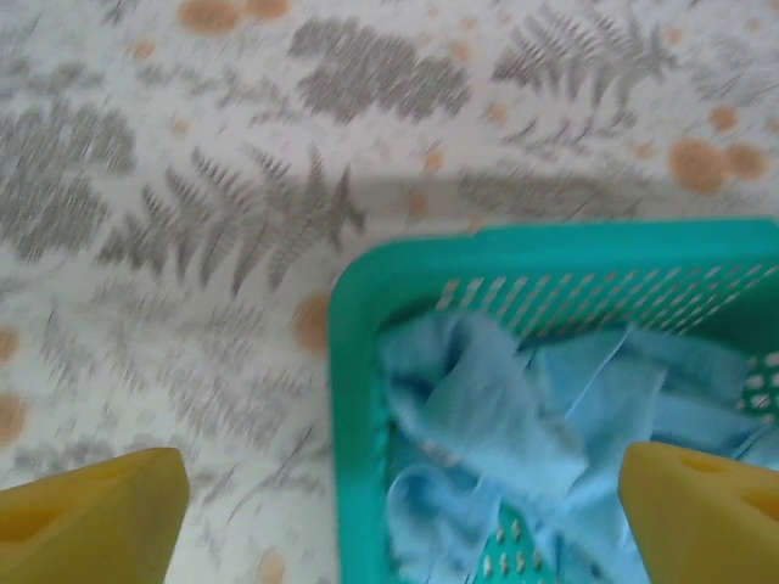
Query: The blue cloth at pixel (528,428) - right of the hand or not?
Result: yes
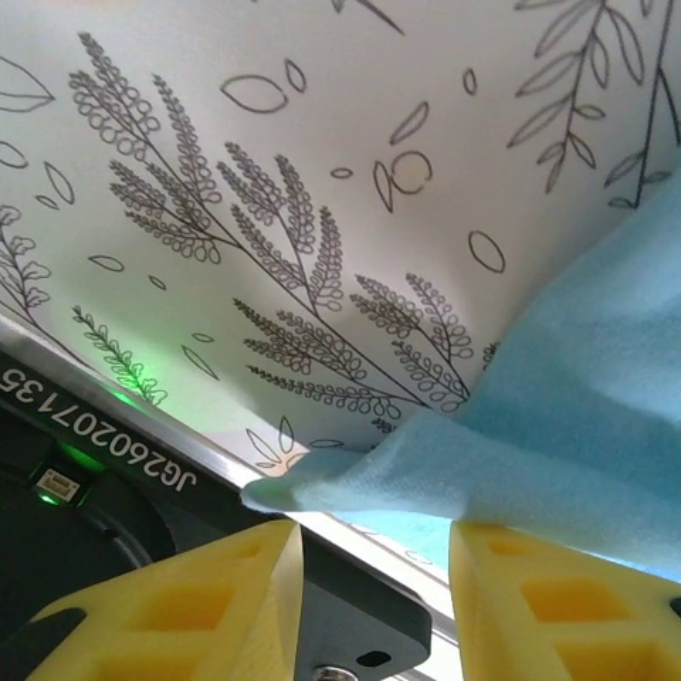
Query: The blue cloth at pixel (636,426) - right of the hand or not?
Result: yes
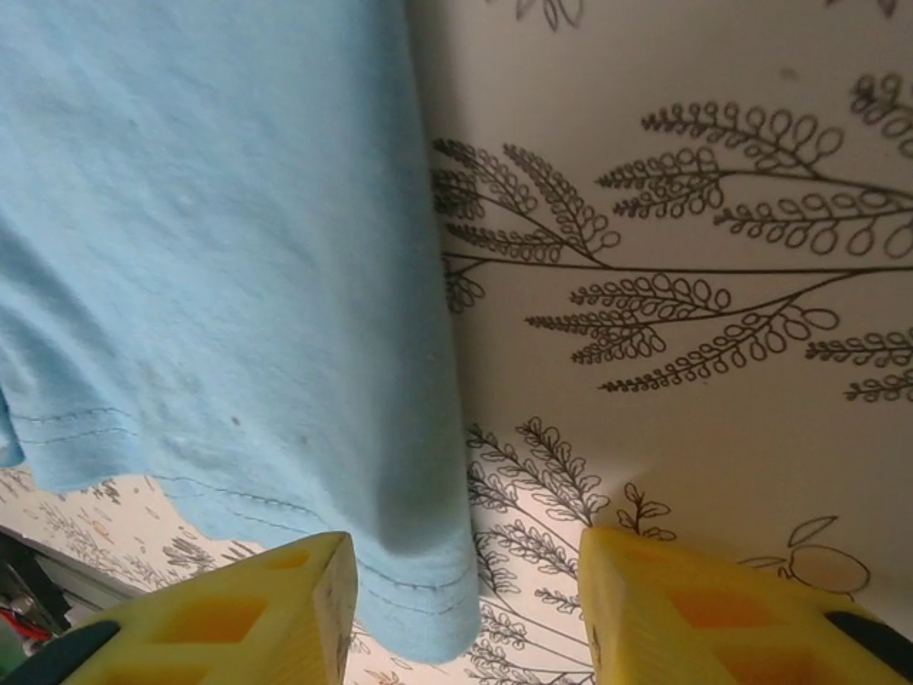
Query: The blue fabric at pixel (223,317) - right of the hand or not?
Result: no
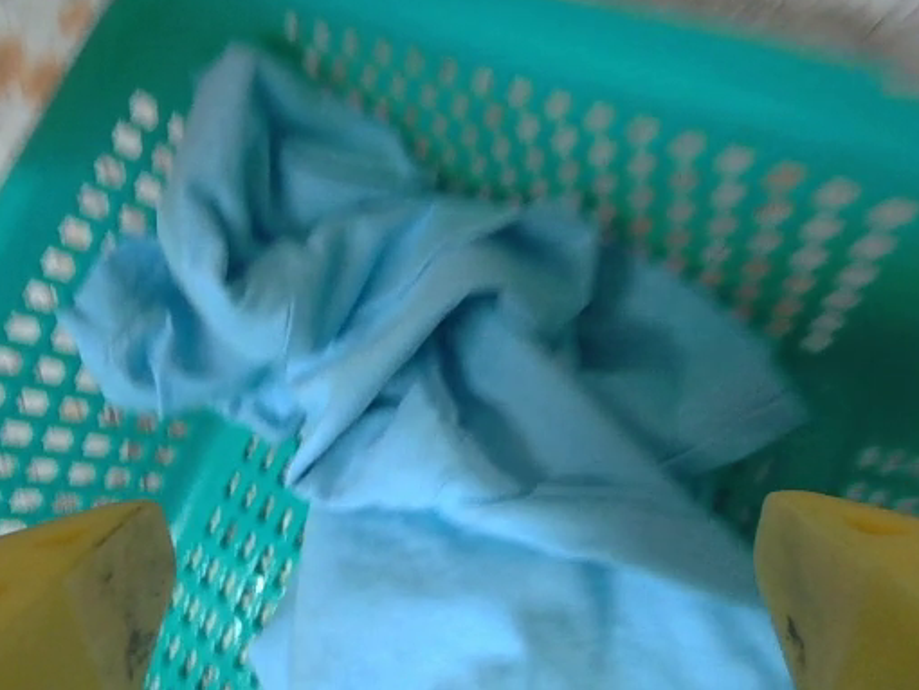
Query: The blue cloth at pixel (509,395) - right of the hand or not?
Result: yes
